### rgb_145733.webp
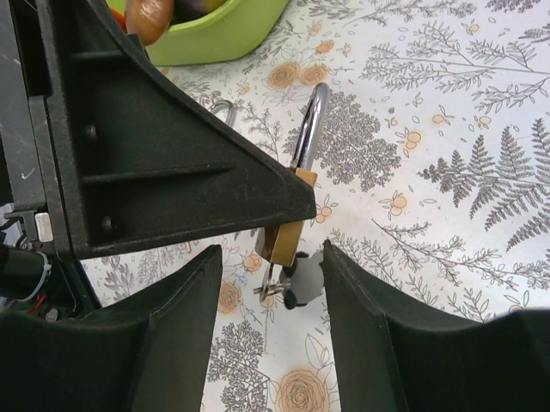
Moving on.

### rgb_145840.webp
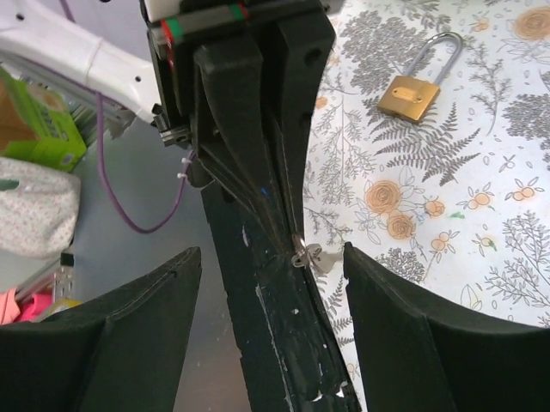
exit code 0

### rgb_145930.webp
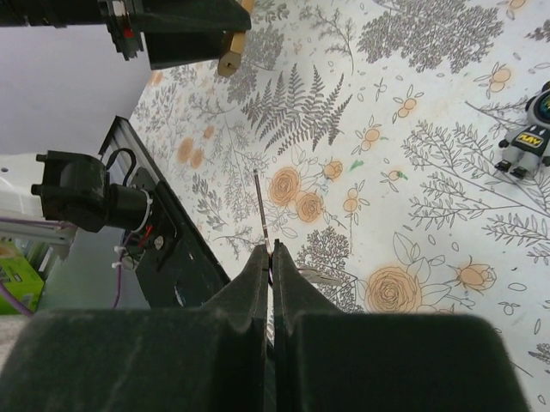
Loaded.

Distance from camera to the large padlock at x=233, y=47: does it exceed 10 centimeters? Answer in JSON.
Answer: {"answer": true}
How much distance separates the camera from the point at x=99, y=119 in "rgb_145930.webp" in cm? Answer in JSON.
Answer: {"answer_cm": 69}
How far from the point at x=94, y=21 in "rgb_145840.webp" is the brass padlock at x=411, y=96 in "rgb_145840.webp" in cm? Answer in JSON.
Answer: {"answer_cm": 59}
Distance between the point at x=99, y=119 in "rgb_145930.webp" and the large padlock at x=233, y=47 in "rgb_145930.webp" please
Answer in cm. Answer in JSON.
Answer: {"answer_cm": 56}
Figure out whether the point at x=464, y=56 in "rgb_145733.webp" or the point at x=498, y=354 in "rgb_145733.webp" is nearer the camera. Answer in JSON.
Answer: {"answer": "point at x=498, y=354 in \"rgb_145733.webp\""}
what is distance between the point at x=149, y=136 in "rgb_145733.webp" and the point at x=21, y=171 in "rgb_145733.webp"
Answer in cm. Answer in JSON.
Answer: {"answer_cm": 4}
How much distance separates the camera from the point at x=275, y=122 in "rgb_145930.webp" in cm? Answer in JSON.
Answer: {"answer_cm": 37}
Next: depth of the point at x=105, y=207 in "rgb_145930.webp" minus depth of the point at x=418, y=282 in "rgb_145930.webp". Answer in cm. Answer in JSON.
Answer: {"answer_cm": 20}
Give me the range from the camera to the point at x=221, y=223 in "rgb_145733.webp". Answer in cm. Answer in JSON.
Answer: {"answer_cm": 12}
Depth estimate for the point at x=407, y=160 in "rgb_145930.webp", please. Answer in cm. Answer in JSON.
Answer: {"answer_cm": 25}
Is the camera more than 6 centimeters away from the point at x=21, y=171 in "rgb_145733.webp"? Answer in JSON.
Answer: {"answer": true}
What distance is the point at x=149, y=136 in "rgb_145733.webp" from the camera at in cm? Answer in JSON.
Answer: {"answer_cm": 11}
